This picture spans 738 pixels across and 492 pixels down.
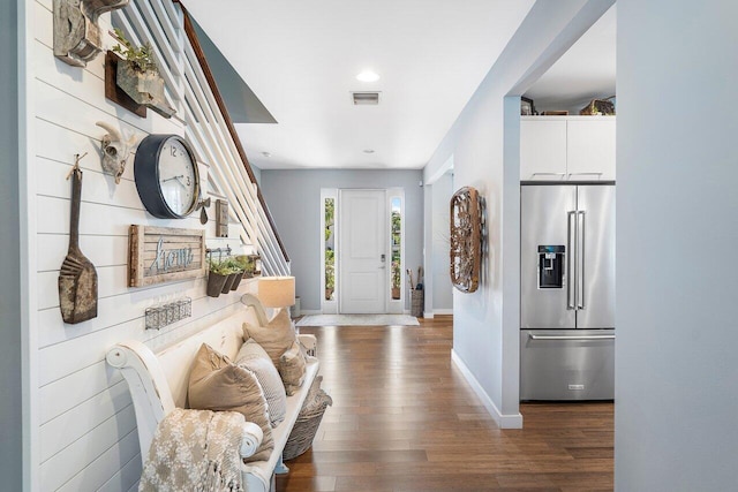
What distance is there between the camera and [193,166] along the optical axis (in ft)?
6.40

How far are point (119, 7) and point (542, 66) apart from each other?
6.90 ft

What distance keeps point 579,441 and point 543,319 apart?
2.95ft

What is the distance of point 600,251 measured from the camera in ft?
10.2

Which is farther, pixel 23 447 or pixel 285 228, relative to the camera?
pixel 285 228

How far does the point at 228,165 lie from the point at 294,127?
1.88m

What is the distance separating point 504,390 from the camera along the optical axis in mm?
2781

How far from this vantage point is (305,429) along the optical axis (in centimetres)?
242

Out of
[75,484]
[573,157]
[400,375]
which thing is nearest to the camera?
[75,484]

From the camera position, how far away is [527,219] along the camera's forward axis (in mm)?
3102

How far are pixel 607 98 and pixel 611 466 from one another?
2879 millimetres

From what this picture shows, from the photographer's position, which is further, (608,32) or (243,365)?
(608,32)

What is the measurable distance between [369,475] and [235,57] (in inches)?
114

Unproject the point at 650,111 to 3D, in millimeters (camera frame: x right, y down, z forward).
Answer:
(933, -447, 1273)

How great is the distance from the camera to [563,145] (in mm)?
3113

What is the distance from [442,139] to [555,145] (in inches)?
78.9

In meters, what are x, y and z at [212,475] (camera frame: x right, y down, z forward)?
(-0.55, 0.80, 1.34)

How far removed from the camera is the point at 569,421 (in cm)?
287

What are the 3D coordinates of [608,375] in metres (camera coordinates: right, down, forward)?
(1.96, 1.06, 3.15)

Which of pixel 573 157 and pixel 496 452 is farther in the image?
pixel 573 157

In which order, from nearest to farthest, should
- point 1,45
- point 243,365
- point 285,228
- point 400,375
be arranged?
point 1,45 → point 243,365 → point 400,375 → point 285,228

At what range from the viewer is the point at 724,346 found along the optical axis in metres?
1.01

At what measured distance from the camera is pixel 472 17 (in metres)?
2.28
